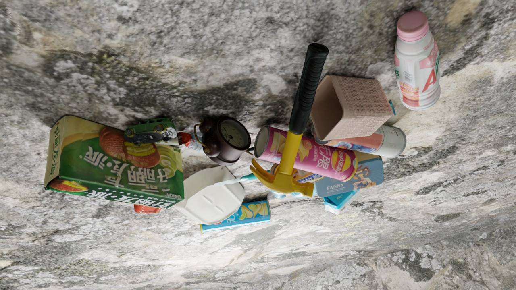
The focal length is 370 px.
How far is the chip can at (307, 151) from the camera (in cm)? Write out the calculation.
Edge pixels: (255, 139), (356, 169)
Actual size across the view ≈ 21.6 cm
Size in the image = √((356 - 255)² + (169 - 139)²) = 105 px
Distance = focal length · actual size / size in the image = 370 · 21.6 / 105 = 76.1 cm
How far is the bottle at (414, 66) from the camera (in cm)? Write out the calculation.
Edge pixels: (415, 11), (418, 110)
Actual size across the view ≈ 15.8 cm
Size in the image = √((418 - 415)² + (110 - 11)²) = 99 px
Distance = focal length · actual size / size in the image = 370 · 15.8 / 99 = 59.1 cm
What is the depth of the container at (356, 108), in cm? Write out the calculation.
Edge pixels: (310, 111), (392, 111)
Actual size across the view ≈ 14.6 cm
Size in the image = 392 - 310 = 82 px
Distance = focal length · actual size / size in the image = 370 · 14.6 / 82 = 65.9 cm
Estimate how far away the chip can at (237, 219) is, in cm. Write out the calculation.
Edge pixels: (199, 224), (270, 212)
Actual size across the view ≈ 21.5 cm
Size in the image = √((270 - 199)² + (224 - 212)²) = 72 px
Distance = focal length · actual size / size in the image = 370 · 21.5 / 72 = 110.5 cm
